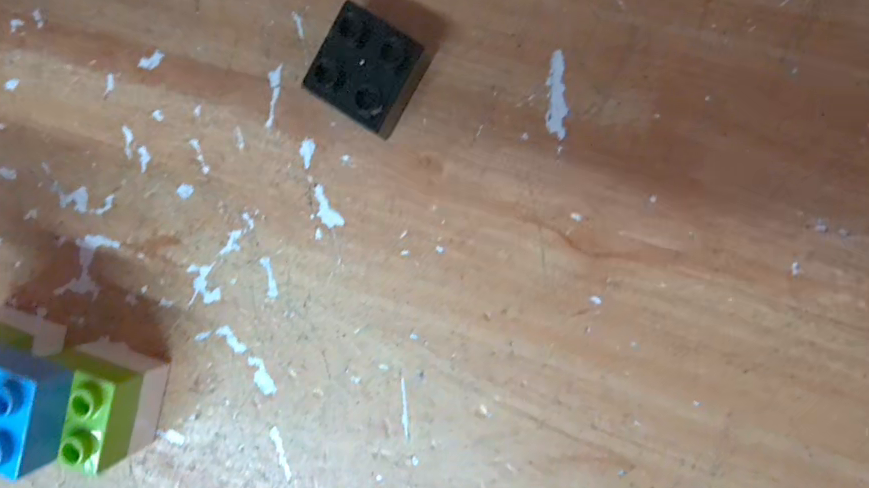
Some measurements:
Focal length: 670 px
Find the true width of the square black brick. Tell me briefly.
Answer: Just about 34 mm.
